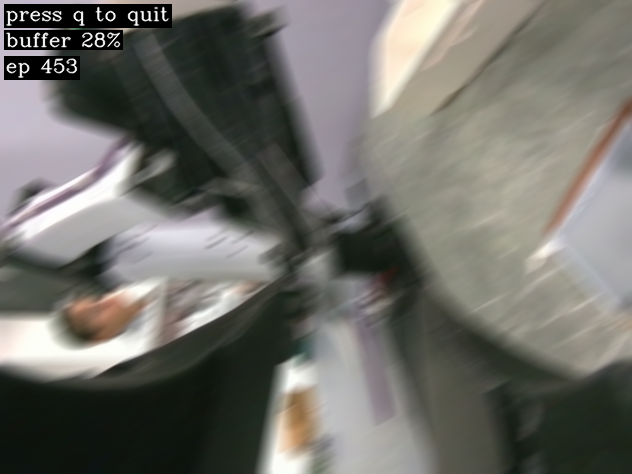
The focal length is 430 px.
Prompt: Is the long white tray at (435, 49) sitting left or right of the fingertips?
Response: right

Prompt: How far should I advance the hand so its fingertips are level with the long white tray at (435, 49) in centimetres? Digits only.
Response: 26.6

